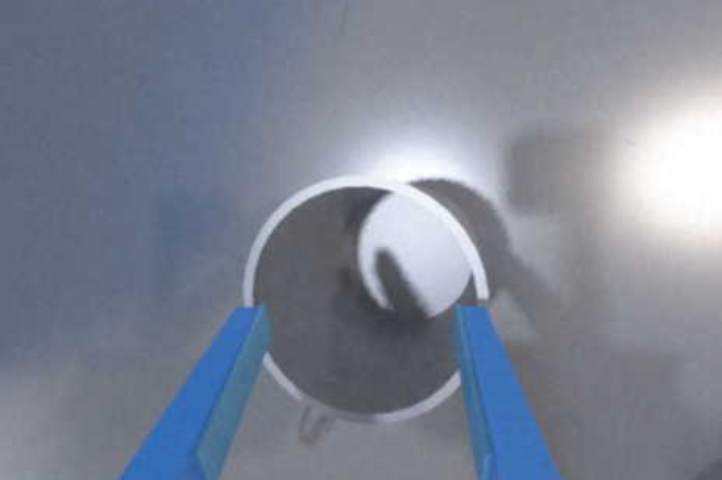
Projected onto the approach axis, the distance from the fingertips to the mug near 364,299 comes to 9 cm.
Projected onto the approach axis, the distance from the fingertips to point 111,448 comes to 8 cm.
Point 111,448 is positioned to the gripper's left.
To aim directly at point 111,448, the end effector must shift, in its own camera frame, down.
